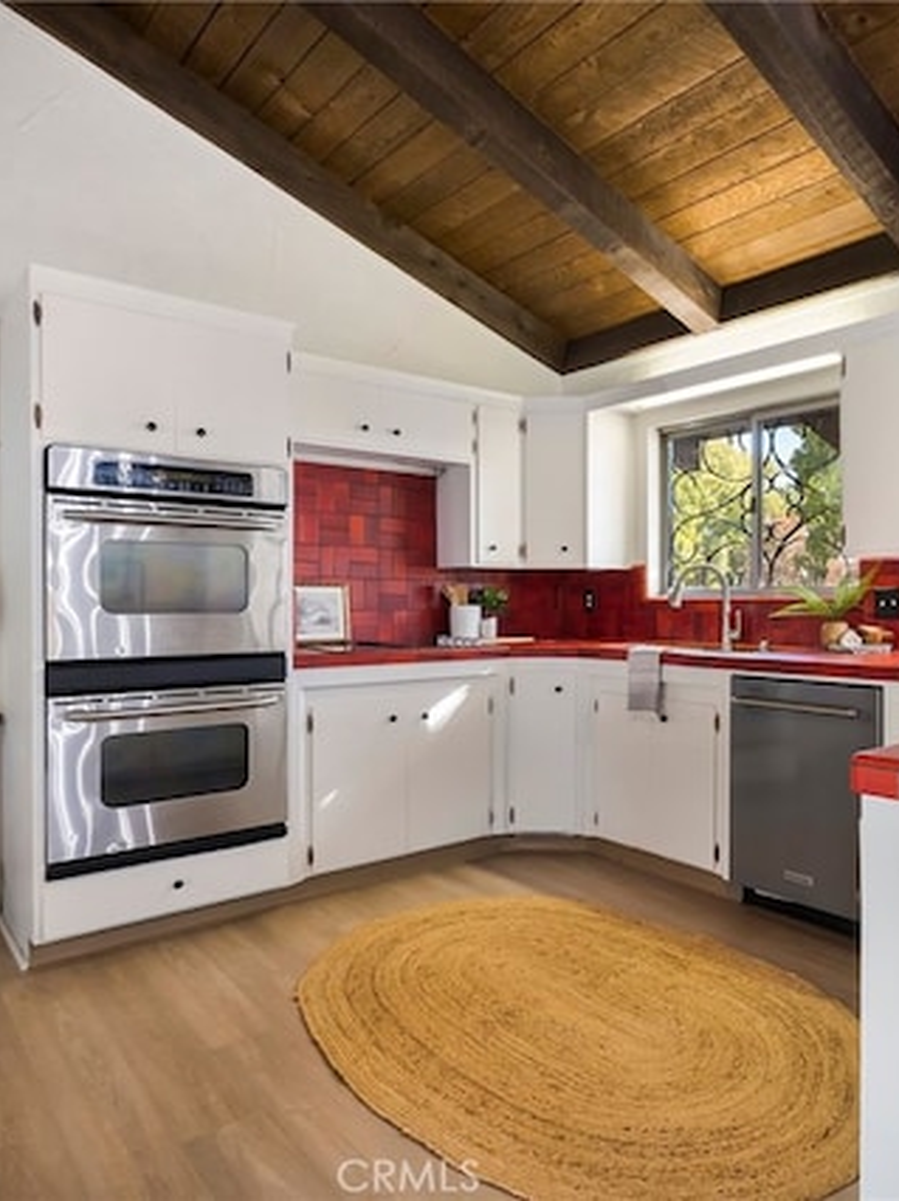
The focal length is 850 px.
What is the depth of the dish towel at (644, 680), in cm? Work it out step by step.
Edges: (644, 646), (644, 713)
Physical size ≈ 27.1 cm
Size in pixels = 713 - 646 = 67 px
Distance from the camera = focal length * physical size / size in pixels = 850 * 27.1 / 67 = 343.8 cm
